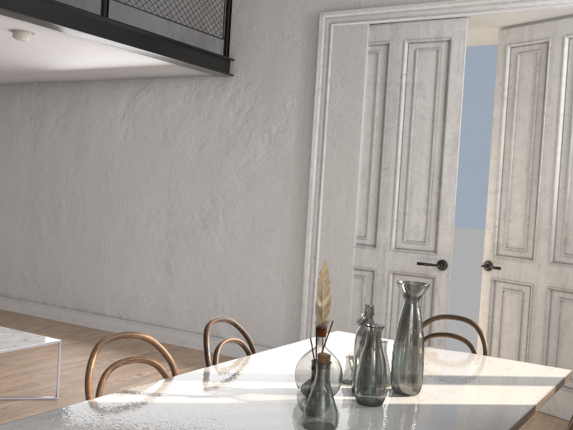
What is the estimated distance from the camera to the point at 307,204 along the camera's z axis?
5.96 meters

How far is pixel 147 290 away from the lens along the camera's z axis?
6902mm

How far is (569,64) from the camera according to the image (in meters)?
5.16

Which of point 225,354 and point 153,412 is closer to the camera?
point 153,412

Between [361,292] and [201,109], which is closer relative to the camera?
[361,292]

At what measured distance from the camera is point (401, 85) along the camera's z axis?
5.61 meters

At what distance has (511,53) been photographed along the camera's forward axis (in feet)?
18.2

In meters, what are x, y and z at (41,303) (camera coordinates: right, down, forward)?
(-2.58, 0.93, 7.67)

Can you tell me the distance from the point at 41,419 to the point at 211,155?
15.3 ft

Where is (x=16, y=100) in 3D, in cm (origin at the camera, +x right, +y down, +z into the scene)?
(-293, -125, 790)

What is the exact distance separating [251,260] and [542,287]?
7.81ft

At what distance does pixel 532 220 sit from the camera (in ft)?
17.6

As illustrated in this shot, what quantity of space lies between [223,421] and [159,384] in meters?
0.42

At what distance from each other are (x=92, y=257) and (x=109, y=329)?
0.74 m

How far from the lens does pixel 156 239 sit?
6857mm

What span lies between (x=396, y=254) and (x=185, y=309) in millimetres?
2131

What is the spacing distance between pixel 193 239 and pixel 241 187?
705 millimetres

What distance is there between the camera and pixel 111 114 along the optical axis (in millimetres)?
7164

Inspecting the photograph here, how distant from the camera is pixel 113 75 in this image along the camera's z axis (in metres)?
6.85

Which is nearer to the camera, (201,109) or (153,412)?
(153,412)

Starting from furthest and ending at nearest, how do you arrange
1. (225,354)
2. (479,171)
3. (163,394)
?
1. (479,171)
2. (225,354)
3. (163,394)

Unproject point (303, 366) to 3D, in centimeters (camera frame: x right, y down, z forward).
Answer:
(6, 49, 235)

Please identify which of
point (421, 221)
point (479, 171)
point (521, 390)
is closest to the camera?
point (521, 390)
